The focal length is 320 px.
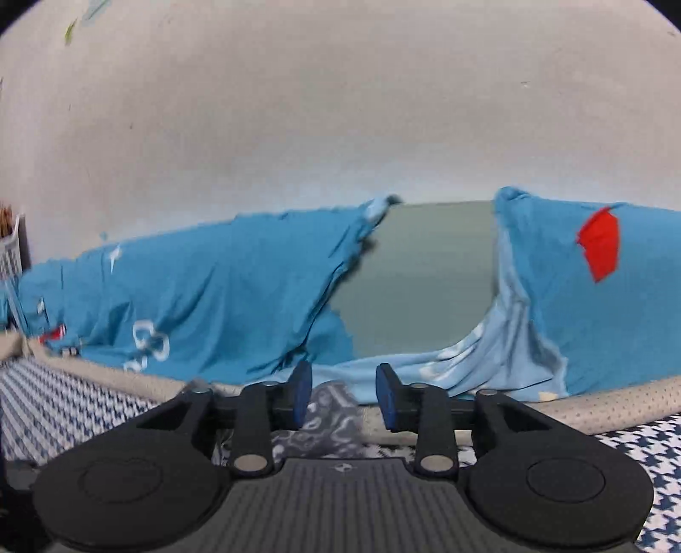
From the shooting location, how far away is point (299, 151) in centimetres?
31.3

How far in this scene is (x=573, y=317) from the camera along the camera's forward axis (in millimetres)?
205

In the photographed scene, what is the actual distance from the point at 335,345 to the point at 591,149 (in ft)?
1.083

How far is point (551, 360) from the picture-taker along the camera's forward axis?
204mm

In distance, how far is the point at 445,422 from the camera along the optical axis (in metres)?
0.074

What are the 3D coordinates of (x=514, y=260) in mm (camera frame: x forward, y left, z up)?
(212, -127, 26)

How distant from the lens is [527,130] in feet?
0.807

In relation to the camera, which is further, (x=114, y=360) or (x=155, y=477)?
(x=114, y=360)

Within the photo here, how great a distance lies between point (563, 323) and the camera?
0.206m

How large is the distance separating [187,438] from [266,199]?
0.318 m

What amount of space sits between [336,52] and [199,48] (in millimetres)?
190

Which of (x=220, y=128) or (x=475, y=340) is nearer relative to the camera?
(x=475, y=340)

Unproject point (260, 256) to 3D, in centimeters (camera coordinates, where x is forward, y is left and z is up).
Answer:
(27.5, 7.4, 3.5)

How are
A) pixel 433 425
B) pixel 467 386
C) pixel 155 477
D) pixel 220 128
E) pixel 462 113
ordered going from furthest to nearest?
1. pixel 220 128
2. pixel 462 113
3. pixel 467 386
4. pixel 433 425
5. pixel 155 477

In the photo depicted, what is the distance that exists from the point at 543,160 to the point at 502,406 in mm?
287

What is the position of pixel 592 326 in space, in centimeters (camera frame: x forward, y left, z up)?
(20.1, -20.4, -2.5)

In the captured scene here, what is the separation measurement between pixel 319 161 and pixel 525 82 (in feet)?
0.778

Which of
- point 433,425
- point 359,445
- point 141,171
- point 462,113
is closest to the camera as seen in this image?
point 433,425

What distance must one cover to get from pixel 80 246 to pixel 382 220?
0.599 m

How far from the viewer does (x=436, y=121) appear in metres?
0.268

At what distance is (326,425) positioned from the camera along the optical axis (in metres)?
0.201

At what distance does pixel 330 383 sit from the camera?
0.232 meters
